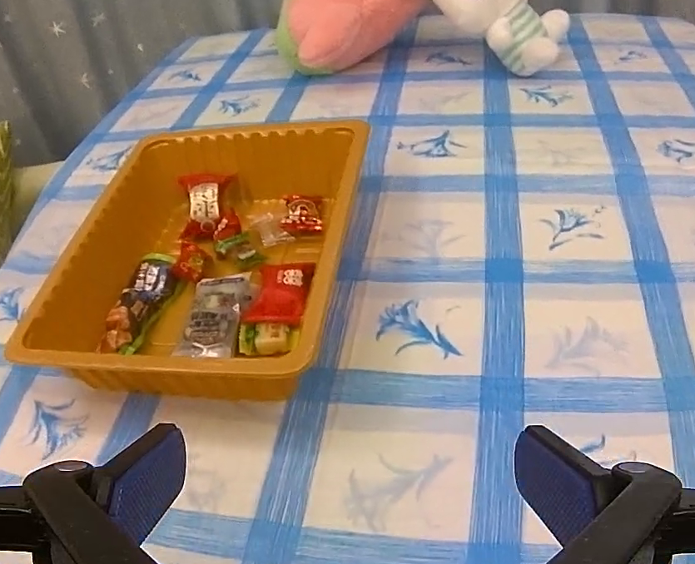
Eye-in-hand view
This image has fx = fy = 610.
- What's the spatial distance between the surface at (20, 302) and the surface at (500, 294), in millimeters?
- That's roughly 409 millimeters.
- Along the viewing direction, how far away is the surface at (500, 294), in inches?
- The depth is 17.1 inches.
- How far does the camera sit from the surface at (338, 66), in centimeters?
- Roughly 71.5 centimeters from the viewpoint.
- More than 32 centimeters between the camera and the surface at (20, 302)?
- Yes.
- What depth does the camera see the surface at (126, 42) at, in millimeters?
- Roughly 1018 millimeters.
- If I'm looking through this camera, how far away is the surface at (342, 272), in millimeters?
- Maybe 476 millimeters.
